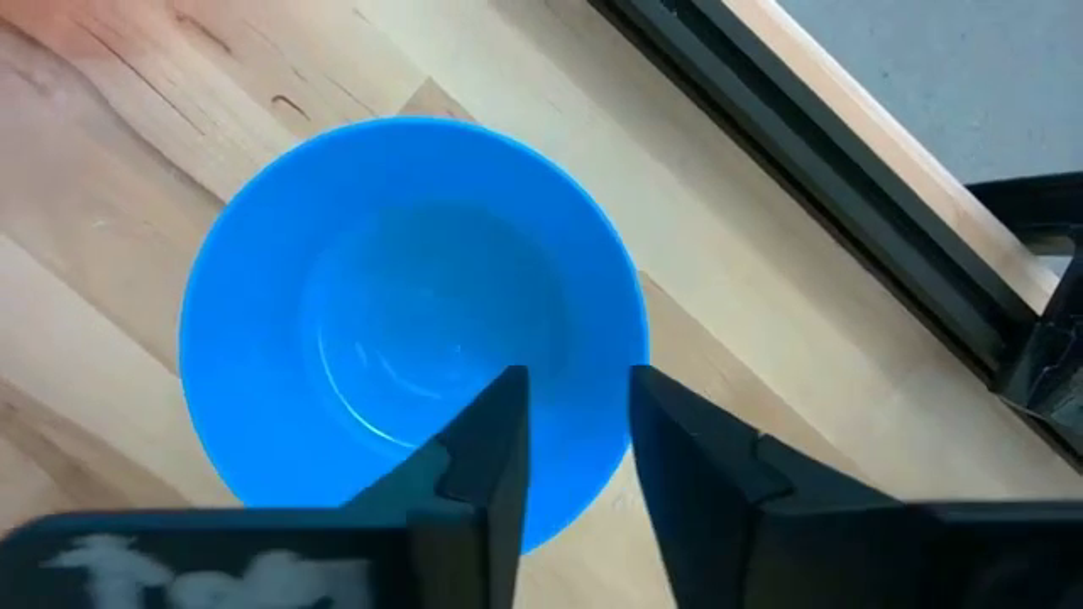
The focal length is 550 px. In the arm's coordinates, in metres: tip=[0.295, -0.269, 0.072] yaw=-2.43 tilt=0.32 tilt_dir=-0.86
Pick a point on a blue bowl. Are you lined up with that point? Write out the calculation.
Blue bowl: at (412, 263)
Going straight down, the gripper lands at: (575, 355)
Offset right in the picture ≈ -0.052 m
Offset up in the picture ≈ 0.028 m
Picture right, in the arm's axes = (cos(yaw), sin(yaw)) = (cos(-2.43), sin(-2.43)) = (-0.757, -0.653)
Picture up, in the arm's axes = (-sin(yaw), cos(yaw)) = (0.653, -0.757)
Move = offset right * picture right + offset up * picture up = -0.052 * (-0.757, -0.653) + 0.028 * (0.653, -0.757) = (0.058, 0.013) m
Target = tip + move = (0.295, -0.269) + (0.058, 0.013) = (0.353, -0.256) m
Length of the move = sqrt(0.058^2 + 0.013^2) = 0.059 m
Lined up (within 0.02 m)? 0.059 >= 0.02, so no
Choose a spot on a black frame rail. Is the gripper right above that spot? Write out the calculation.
Black frame rail: at (698, 41)
Going straight down, the gripper lands at: (575, 355)
Offset right in the picture ≈ 0.037 m
Offset up in the picture ≈ 0.097 m
Picture right, in the arm's axes = (cos(yaw), sin(yaw)) = (cos(-2.43), sin(-2.43)) = (-0.757, -0.653)
Picture up, in the arm's axes = (-sin(yaw), cos(yaw)) = (0.653, -0.757)
Move = offset right * picture right + offset up * picture up = 0.037 * (-0.757, -0.653) + 0.097 * (0.653, -0.757) = (0.035, -0.098) m
Target = tip + move = (0.295, -0.269) + (0.035, -0.098) = (0.330, -0.367) m
Length of the move = sqrt(0.035^2 + (-0.098)^2) = 0.104 m
Lined up (within 0.02 m)? 0.104 >= 0.02, so no
